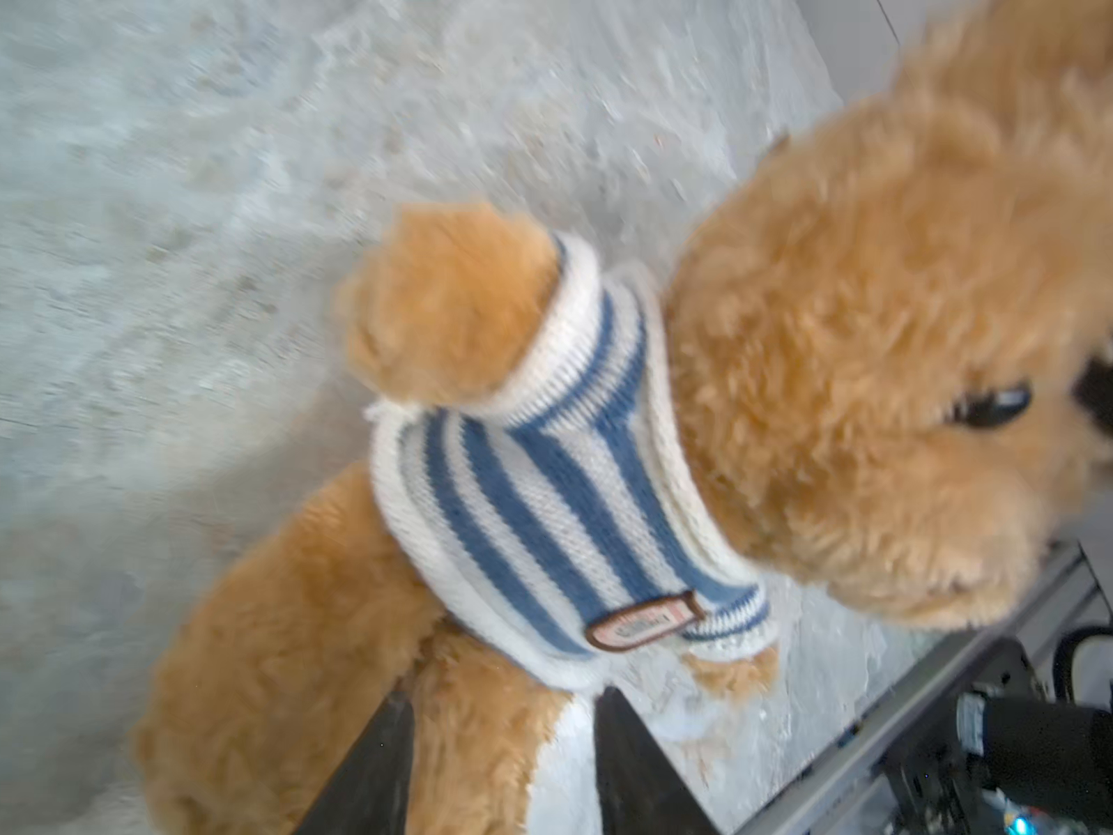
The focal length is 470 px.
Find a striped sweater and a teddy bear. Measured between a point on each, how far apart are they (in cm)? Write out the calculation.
Striped sweater: at (550, 521), depth ~ 12.3 cm
Teddy bear: at (819, 419), depth ~ 9.5 cm
Difference across the image ~ 5.7 cm
Depth difference = 12.3 - 9.5 = 2.8 cm
Total distance = sqrt(difference across the image**2 + depth difference**2) = sqrt(5.7**2 + 2.8**2) = 6.4 cm
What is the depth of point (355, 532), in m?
0.143
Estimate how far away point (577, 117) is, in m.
0.335
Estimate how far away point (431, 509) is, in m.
0.134
